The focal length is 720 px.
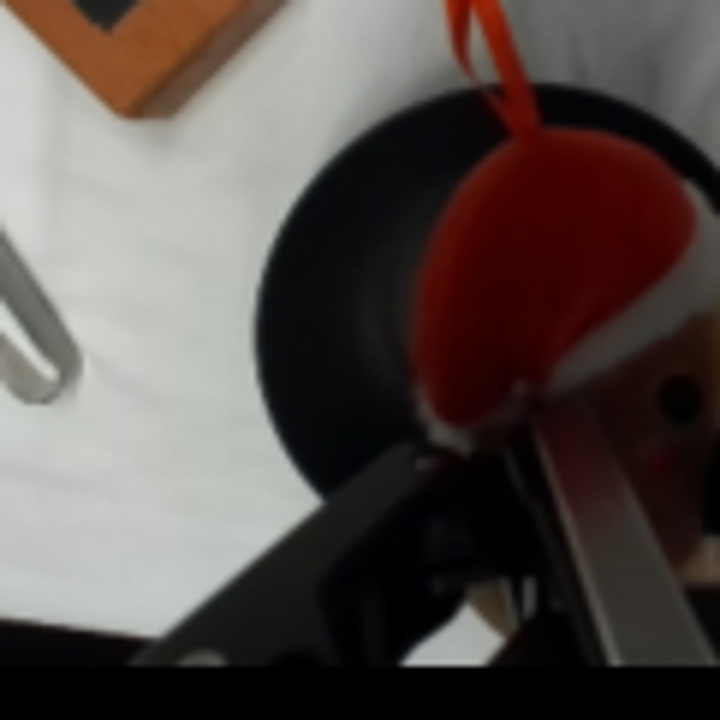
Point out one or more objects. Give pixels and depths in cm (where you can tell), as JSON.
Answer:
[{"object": "round black bowl", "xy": [336, 342], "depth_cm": 28.0}, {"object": "santa plush toy", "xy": [562, 264]}]

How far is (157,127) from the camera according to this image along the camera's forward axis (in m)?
0.294

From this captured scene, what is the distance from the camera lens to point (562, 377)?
115mm

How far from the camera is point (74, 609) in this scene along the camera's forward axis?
373 millimetres

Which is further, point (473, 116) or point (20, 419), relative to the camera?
point (20, 419)

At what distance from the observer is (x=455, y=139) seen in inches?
9.91

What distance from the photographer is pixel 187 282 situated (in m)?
0.313

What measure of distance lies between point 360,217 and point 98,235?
11.7cm

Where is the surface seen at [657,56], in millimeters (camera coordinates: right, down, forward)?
(115, -118, 259)

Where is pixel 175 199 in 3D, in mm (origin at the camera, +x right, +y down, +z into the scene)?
(-74, -66, 303)

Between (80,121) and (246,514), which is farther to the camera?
(246,514)

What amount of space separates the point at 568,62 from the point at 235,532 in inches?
9.91

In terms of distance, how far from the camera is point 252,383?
325 millimetres

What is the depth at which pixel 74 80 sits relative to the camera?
293 millimetres

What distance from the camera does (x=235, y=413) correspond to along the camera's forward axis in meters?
0.330

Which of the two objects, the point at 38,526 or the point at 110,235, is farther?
the point at 38,526

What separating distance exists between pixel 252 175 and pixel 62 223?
0.265 feet

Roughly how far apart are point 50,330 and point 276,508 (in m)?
0.122
